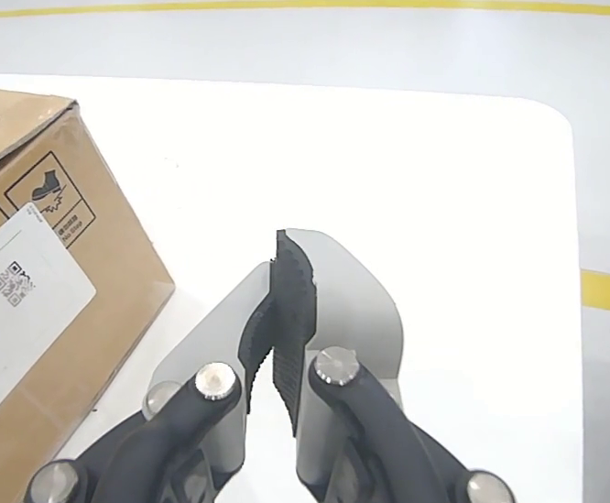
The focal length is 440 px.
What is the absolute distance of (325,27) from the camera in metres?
1.95

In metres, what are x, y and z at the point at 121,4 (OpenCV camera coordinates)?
(-1.043, -1.400, 2.448)

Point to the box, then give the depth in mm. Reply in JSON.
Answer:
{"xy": [98, 240], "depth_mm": 262}

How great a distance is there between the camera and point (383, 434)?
75mm

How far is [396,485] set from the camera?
0.07 metres

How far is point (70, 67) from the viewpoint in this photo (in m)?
2.03

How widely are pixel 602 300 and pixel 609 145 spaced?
0.58 metres

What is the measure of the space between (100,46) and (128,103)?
196.1 cm

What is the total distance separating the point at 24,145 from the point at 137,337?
0.16 meters

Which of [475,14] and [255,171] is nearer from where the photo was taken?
[255,171]

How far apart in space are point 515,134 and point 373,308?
0.38 metres

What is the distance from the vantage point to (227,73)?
70.88 inches

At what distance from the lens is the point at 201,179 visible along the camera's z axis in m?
0.42

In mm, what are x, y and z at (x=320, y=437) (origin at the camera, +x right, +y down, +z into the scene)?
(3, 37, 86)

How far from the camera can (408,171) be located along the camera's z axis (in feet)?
1.30

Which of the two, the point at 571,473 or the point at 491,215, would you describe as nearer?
the point at 571,473

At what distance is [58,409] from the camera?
0.864 ft

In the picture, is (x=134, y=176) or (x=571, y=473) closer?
(x=571, y=473)
